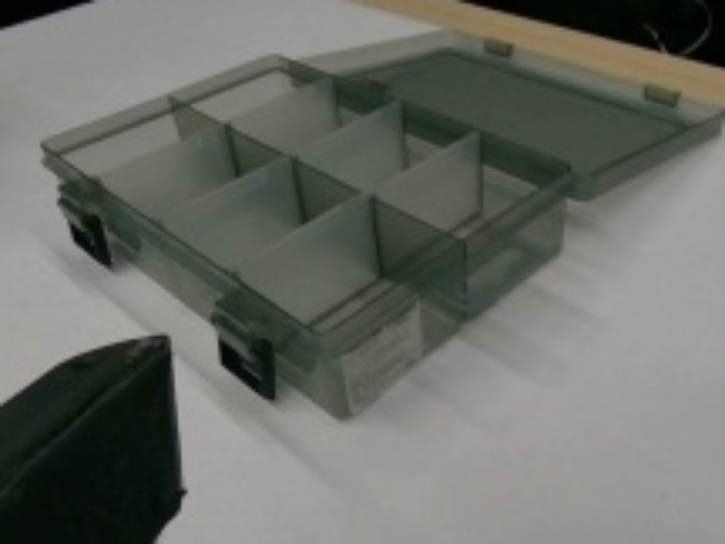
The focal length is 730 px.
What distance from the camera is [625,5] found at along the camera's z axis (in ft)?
4.88

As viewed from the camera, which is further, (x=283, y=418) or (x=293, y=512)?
(x=283, y=418)

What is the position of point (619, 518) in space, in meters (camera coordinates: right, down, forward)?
(0.074, 0.072, 0.201)

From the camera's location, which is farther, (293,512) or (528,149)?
(528,149)

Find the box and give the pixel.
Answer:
(313, 213)

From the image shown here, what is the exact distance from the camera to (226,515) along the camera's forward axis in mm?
225

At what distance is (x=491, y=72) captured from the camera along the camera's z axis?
44.9cm

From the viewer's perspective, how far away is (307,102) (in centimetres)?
36.8

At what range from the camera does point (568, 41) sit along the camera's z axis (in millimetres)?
509

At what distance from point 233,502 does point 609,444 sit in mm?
119

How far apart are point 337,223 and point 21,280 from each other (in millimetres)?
154

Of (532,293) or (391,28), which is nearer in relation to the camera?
(532,293)

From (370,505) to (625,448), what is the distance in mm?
81

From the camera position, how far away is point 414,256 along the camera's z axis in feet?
0.92

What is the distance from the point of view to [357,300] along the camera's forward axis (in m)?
0.29

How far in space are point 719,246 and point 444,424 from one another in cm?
14.6

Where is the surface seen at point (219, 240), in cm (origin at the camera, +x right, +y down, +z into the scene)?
(-5.6, -1.2, 30.3)

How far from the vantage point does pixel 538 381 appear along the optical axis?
248 mm
